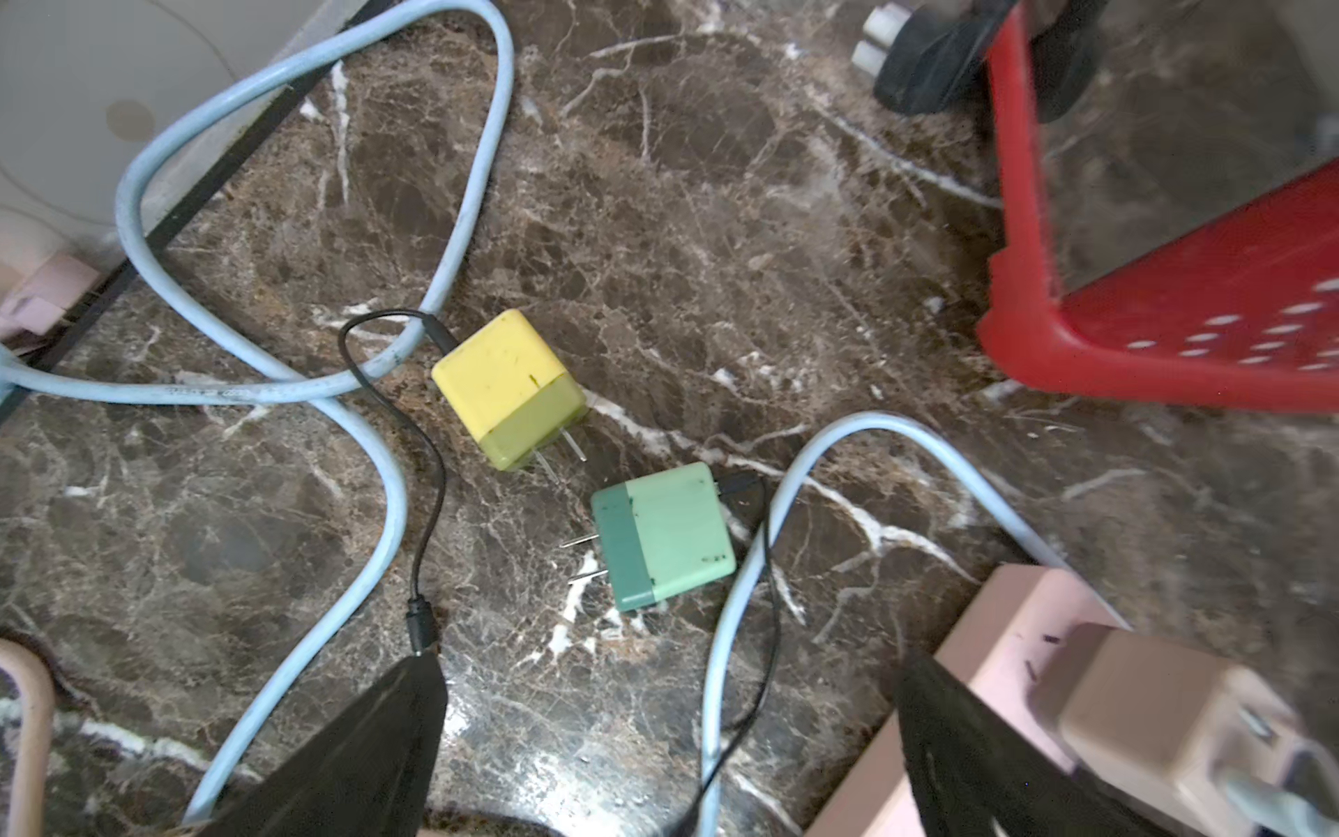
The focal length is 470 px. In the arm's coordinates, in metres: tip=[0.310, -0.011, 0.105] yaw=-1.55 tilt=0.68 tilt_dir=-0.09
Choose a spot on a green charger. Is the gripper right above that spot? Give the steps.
Green charger: at (663, 536)
Where the gripper would land: (645, 615)
Offset right in the picture ≈ 0.006 m
Offset up in the picture ≈ 0.026 m
Picture right, in the arm's axes = (cos(yaw), sin(yaw)) = (cos(-1.55), sin(-1.55)) = (0.021, -1.000)
Picture up, in the arm's axes = (-sin(yaw), cos(yaw)) = (1.000, 0.021)
Move = offset right · picture right + offset up · picture up = 0.006 · (0.021, -1.000) + 0.026 · (1.000, 0.021) = (0.026, -0.005) m
Goal = tip + move = (0.310, -0.011) + (0.026, -0.005) = (0.336, -0.016) m
Distance to move = √(0.026² + (-0.005)²) = 0.026 m
Lined up (within 0.02 m)? 0.026 ≥ 0.02, so no
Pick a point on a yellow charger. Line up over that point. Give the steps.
Yellow charger: at (508, 388)
Where the gripper would land: (645, 615)
Offset right in the picture ≈ -0.051 m
Offset up in the picture ≈ 0.076 m
Picture right, in the arm's axes = (cos(yaw), sin(yaw)) = (cos(-1.55), sin(-1.55)) = (0.021, -1.000)
Picture up, in the arm's axes = (-sin(yaw), cos(yaw)) = (1.000, 0.021)
Move = offset right · picture right + offset up · picture up = -0.051 · (0.021, -1.000) + 0.076 · (1.000, 0.021) = (0.075, 0.053) m
Goal = tip + move = (0.310, -0.011) + (0.075, 0.053) = (0.385, 0.042) m
Distance to move = √(0.075² + 0.053²) = 0.092 m
Lined up before moving (within 0.02 m)? 0.092 ≥ 0.02, so no
